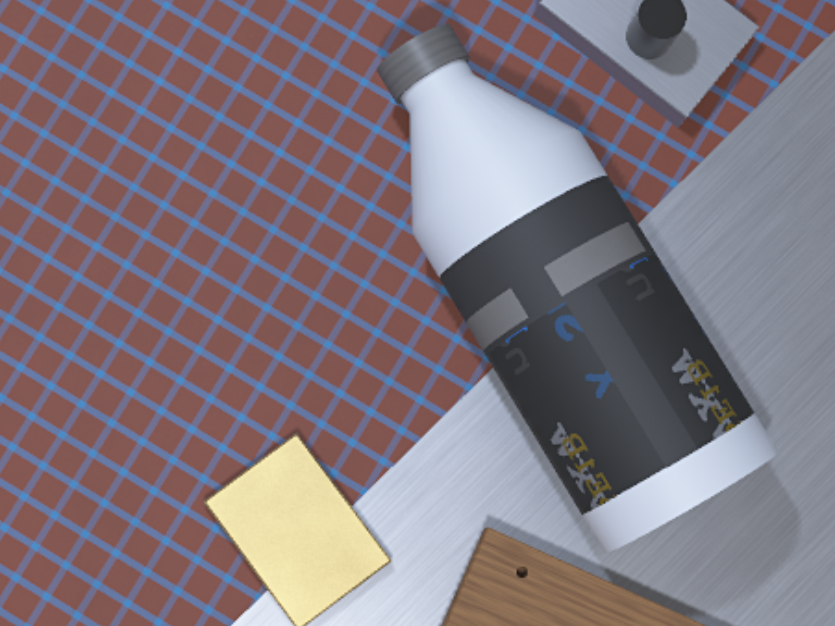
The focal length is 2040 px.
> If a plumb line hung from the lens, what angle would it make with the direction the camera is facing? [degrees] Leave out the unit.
10
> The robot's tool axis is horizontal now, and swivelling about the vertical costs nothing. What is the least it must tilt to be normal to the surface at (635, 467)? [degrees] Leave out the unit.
62
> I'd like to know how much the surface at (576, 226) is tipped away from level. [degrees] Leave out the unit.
15
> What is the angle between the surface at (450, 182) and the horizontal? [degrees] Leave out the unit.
45
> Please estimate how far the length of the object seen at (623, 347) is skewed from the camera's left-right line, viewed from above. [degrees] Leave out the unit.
59
